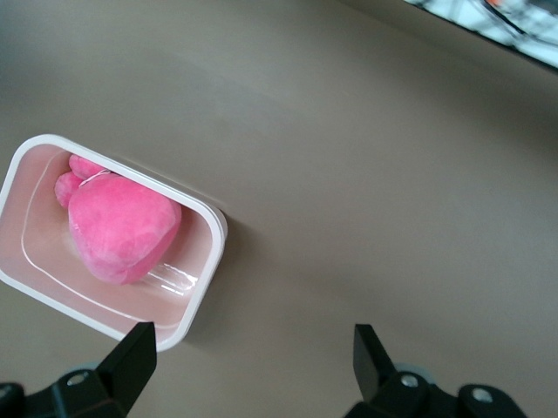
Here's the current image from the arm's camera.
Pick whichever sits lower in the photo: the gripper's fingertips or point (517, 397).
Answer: Point (517, 397).
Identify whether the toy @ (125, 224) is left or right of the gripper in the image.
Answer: Left.
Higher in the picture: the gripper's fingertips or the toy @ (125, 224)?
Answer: The toy @ (125, 224).
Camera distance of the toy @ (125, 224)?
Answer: 50.1 centimetres.
